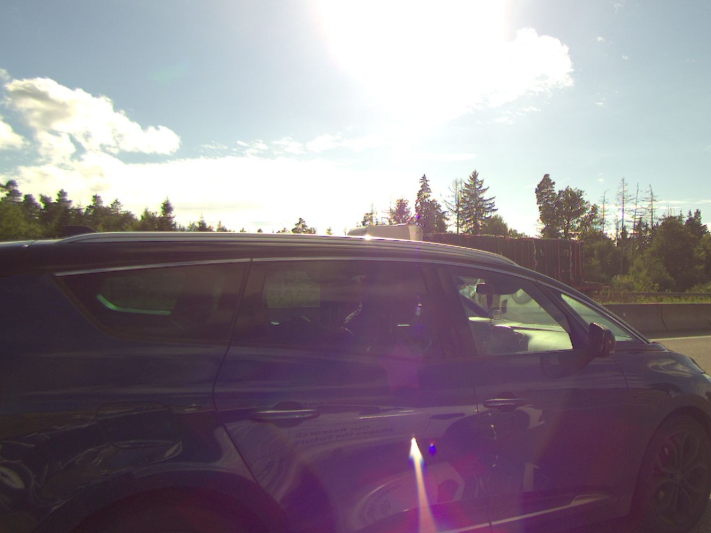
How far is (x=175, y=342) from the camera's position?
6.33 ft

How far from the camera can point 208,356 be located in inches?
74.0

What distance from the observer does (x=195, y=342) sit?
6.14 ft

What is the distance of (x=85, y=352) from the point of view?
265cm

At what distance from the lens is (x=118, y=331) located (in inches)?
109

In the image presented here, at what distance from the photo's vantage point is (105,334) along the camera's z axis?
2685 mm

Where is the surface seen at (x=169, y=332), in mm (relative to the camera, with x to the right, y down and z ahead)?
(-641, 223, 1924)

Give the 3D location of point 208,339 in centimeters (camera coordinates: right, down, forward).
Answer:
(-51, 25, 192)

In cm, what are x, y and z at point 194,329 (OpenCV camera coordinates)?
(-57, 22, 198)

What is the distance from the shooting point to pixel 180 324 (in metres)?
1.99

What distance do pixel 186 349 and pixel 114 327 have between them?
3.54 ft

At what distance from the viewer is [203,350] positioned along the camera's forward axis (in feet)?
6.08

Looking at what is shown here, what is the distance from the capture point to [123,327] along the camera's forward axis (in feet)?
9.09
